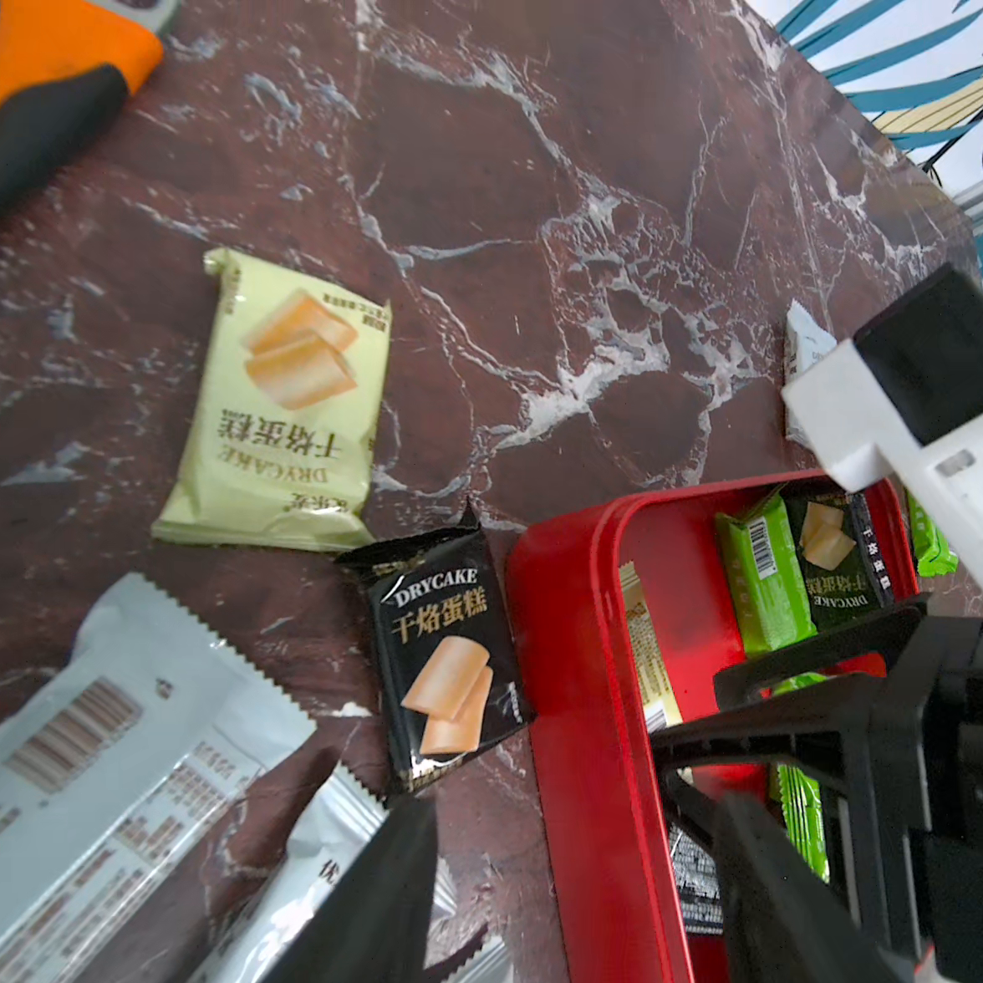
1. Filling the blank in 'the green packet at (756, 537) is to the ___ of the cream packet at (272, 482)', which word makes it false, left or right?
Left.
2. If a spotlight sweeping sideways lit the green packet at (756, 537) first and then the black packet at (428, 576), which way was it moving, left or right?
Left.
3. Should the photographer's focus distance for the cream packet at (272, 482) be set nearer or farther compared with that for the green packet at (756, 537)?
Nearer.
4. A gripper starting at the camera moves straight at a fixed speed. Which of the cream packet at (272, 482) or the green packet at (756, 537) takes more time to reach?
The green packet.
